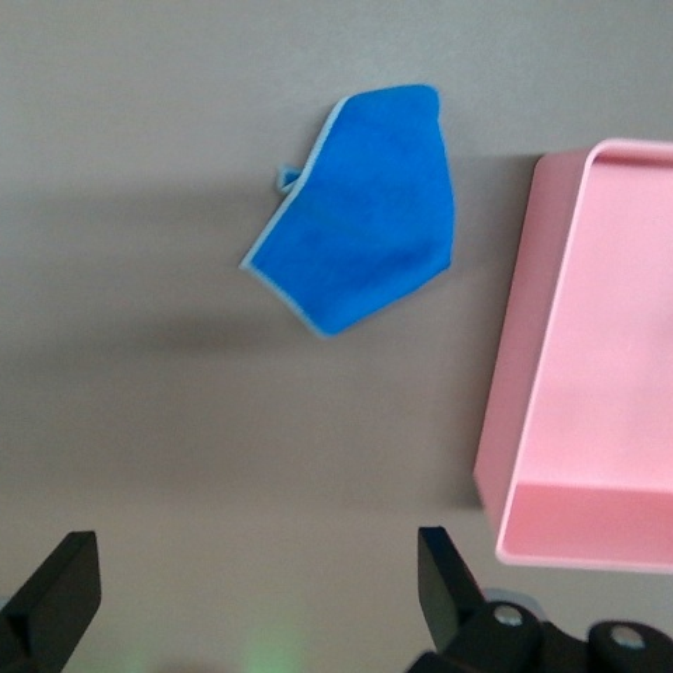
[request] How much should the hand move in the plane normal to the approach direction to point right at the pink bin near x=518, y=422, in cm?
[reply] Right by 18.1 centimeters, down by 3.3 centimeters
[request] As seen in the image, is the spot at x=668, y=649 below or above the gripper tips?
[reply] Below
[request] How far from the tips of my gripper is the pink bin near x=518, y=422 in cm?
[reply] Around 30.5 centimeters
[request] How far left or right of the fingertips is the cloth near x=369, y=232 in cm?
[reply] Right by 7.1 centimeters
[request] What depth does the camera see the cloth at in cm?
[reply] Around 43.1 centimeters
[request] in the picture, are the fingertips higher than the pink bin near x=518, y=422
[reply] No
